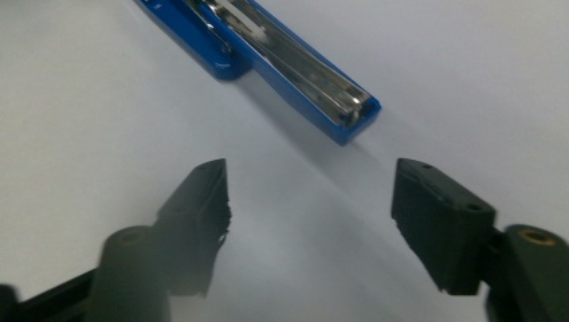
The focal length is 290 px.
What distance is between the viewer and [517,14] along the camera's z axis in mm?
198

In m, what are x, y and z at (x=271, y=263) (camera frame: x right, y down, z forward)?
(-0.006, 0.047, 0.134)

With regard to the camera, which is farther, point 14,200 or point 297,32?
point 297,32

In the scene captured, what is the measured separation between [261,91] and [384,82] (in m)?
0.07

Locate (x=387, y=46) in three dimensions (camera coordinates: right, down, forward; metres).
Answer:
(0.067, -0.074, 0.187)

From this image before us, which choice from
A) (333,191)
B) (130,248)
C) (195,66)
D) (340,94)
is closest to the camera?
(130,248)

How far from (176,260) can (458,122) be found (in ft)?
0.53

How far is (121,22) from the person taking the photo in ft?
0.67

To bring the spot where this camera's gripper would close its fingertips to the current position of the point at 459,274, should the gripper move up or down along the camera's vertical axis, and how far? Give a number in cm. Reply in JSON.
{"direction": "down", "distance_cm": 2.1}

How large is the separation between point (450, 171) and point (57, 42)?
25.9cm

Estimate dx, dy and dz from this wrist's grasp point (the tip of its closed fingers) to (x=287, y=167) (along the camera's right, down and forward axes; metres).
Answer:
(-0.007, -0.003, 0.041)

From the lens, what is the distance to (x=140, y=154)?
0.16 metres

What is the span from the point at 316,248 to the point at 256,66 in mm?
96

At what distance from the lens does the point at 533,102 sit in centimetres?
16.7

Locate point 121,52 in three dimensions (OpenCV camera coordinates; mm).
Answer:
(-107, -71, 191)

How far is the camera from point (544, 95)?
0.17 metres

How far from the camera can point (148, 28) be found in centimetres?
20.0

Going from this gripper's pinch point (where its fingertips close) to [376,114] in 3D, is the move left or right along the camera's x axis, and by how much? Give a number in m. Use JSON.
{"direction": "right", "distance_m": 0.031}

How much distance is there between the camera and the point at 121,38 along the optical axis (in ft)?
0.64

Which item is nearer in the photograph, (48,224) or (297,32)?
(48,224)

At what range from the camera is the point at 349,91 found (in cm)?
12.7

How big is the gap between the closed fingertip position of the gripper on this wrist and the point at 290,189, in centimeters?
3.7

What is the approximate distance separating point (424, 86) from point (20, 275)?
0.23 meters

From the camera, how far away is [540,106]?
166mm

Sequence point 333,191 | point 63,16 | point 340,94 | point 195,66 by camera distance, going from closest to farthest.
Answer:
1. point 340,94
2. point 333,191
3. point 195,66
4. point 63,16

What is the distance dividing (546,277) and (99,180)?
0.18 meters

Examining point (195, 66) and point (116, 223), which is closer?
point (116, 223)
